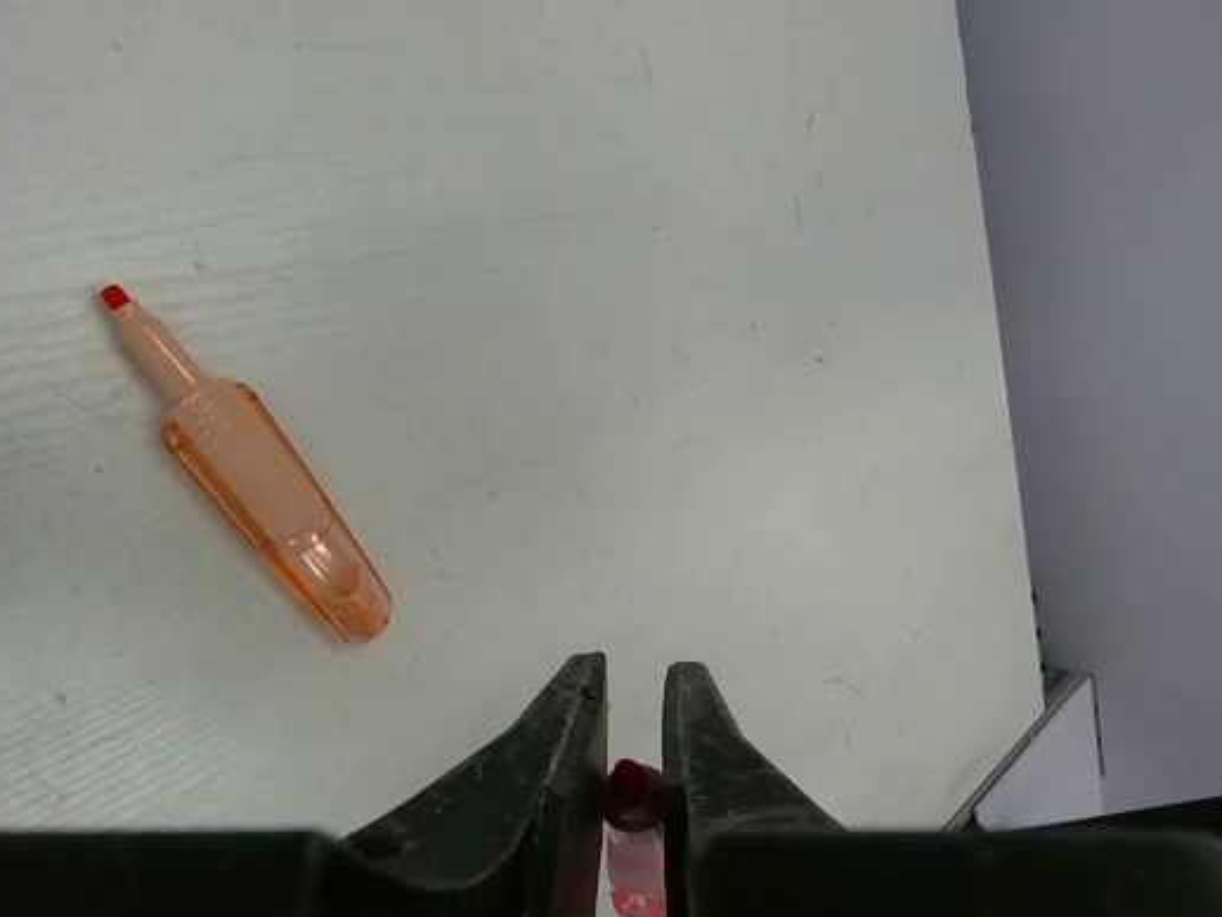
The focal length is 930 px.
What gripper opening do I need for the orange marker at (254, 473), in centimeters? I'd estimate 2.7 centimeters.
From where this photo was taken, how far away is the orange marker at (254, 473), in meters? Depth: 0.254 meters.
